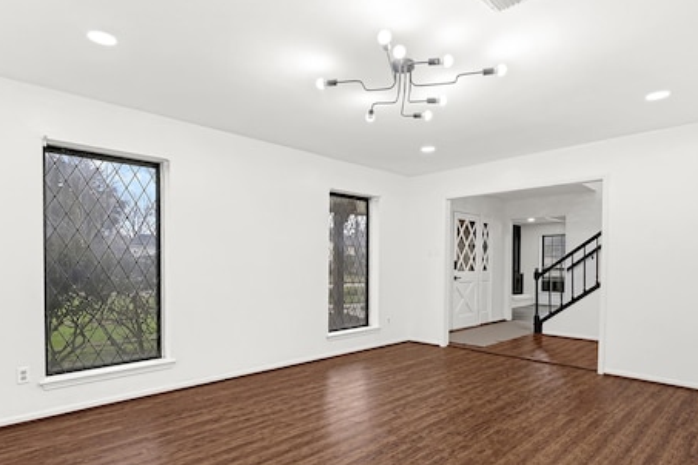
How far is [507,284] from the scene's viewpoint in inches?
350

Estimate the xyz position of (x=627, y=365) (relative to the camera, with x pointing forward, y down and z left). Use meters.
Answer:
(4.44, 1.45, -3.01)

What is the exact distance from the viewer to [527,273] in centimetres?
1146

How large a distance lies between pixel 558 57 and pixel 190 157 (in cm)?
325

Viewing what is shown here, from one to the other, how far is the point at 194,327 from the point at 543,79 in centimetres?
371

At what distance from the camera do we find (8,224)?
317cm

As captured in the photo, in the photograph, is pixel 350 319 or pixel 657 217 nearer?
pixel 657 217

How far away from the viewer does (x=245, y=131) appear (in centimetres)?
450

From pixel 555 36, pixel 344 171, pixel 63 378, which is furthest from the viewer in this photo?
pixel 344 171

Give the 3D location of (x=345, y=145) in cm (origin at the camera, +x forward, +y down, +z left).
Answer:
(501, -99, 4)

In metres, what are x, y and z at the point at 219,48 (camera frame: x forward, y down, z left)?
(2.82, -1.16, 0.83)

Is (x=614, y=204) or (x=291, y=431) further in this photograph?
(x=614, y=204)

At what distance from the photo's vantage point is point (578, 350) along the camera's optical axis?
5906 mm

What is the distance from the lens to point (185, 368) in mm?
4014

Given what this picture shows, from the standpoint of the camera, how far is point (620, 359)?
4490 mm

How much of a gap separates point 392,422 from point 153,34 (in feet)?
10.1

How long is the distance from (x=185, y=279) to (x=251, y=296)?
2.52ft

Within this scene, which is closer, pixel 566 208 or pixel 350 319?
pixel 350 319

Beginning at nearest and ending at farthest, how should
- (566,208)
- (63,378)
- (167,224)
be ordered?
(63,378), (167,224), (566,208)

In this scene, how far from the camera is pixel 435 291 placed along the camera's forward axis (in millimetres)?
6320

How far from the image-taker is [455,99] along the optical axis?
11.9 ft

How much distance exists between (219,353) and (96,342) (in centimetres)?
112

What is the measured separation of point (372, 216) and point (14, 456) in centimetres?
477
